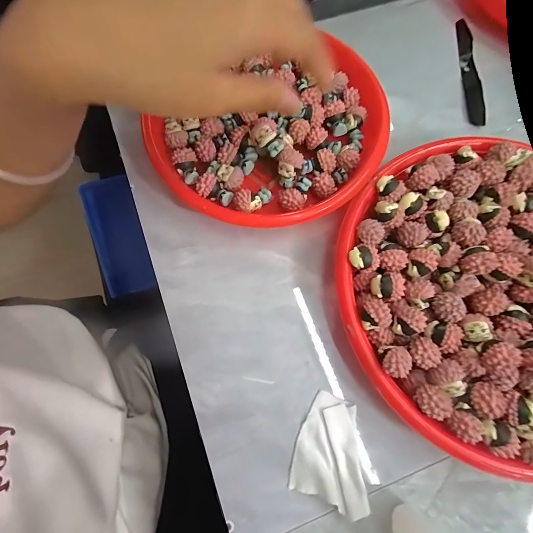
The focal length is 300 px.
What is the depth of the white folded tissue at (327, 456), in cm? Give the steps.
Edge pixels: (348, 402), (302, 493)
True span parallel to the image plane ≈ 6.7 cm
Span in the image = √((348 − 302)² + (493 − 402)²) = 102 px
Depth = focal length × true span ÷ span in the image = 300 × 6.7 ÷ 102 = 19.7 cm
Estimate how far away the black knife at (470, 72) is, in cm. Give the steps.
Edge pixels: (461, 18), (478, 126)
True span parallel to the image plane ≈ 10.7 cm
Span in the image = √((478 − 461)² + (126 − 18)²) = 109 px
Depth = focal length × true span ÷ span in the image = 300 × 10.7 ÷ 109 = 29.4 cm
